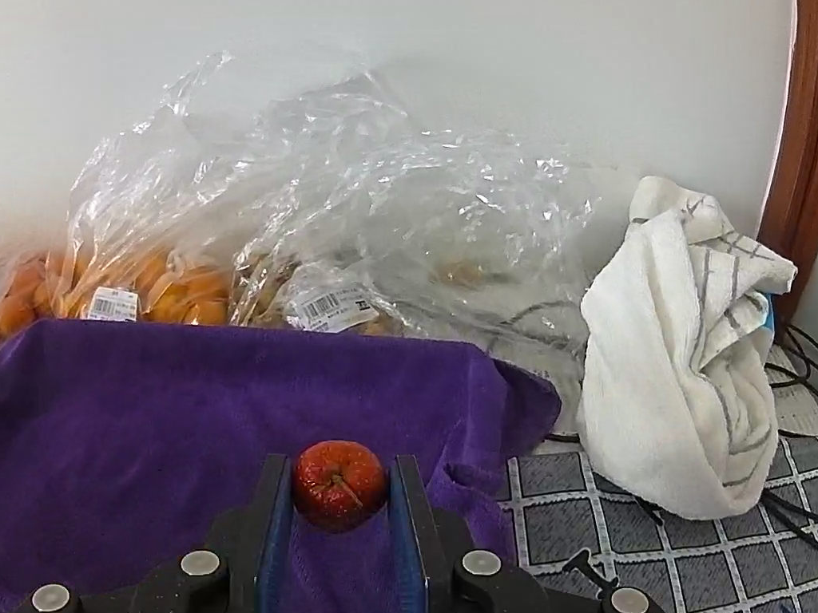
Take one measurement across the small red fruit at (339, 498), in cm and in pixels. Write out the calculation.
Physical size ≈ 2.2 cm
Edges: (339, 440), (339, 531)
Size in the image = 531 − 440 = 91 px
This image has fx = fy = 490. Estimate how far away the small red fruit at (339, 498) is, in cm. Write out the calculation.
Distance = focal length × physical size ÷ size in the image = 490 × 2.2 ÷ 91 = 11.8 cm
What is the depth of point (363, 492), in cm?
11.1
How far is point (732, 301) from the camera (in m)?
0.208
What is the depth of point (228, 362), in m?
0.315
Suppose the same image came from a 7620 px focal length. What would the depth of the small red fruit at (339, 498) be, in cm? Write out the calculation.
Distance = focal length × physical size ÷ size in the image = 7620 × 2.2 ÷ 91 = 184.2 cm
